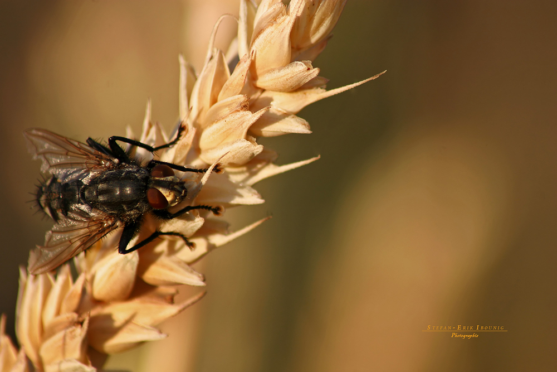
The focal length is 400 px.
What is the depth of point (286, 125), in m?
0.02
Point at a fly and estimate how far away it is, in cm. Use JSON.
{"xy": [102, 194], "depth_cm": 2.6}
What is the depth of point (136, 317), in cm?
2.4
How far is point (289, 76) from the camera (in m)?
0.02
